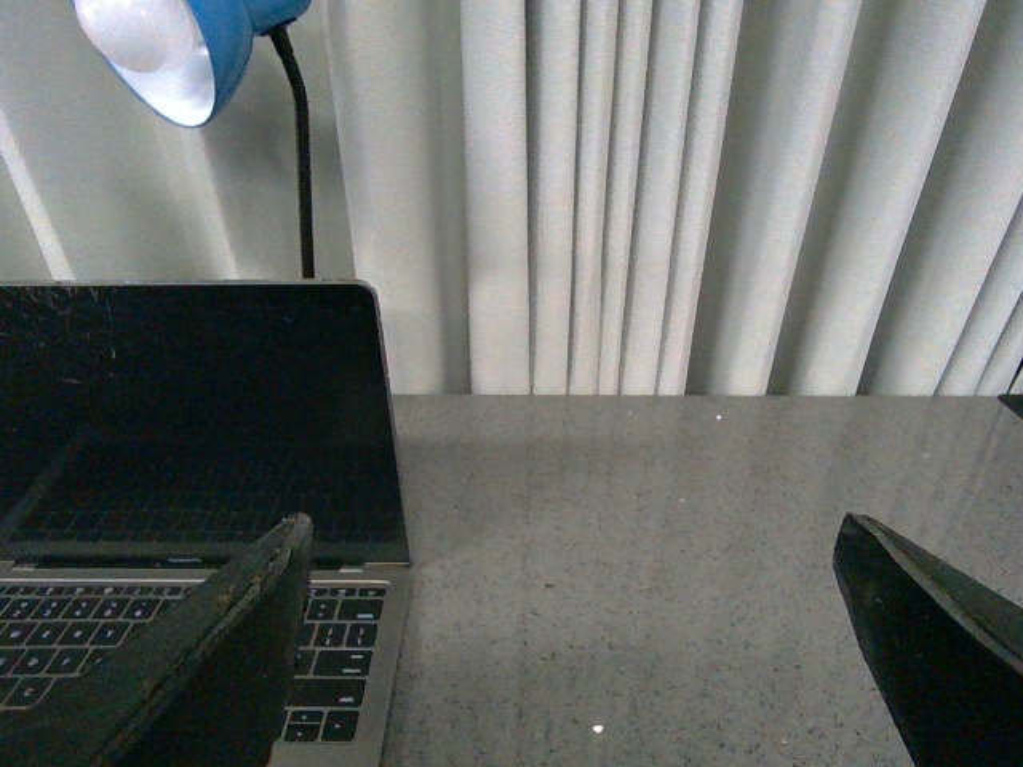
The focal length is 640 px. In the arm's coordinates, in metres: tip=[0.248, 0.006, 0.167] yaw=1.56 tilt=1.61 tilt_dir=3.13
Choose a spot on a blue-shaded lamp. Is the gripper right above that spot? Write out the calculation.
Blue-shaded lamp: pixel (168, 48)
Going straight down, the gripper lands: below the picture
Error right in the picture ≈ -0.199 m
Error up in the picture ≈ 0.320 m
Picture right, in the arm's axes = (cos(yaw), sin(yaw)) = (cos(1.56), sin(1.56)) = (0.011, 1.000)
Picture up, in the arm's axes = (-sin(yaw), cos(yaw)) = (-1.000, 0.011)
Move = error right × picture right + error up × picture up = -0.199 × (0.011, 1.000) + 0.320 × (-1.000, 0.011) = (-0.322, -0.195) m
Goal = tip + move = (0.248, 0.006) + (-0.322, -0.195) = (-0.074, -0.189) m
Length of the move = √((-0.322)² + (-0.195)²) = 0.376 m
Lined up (within 0.02 m)? 0.376 ≥ 0.02, so no
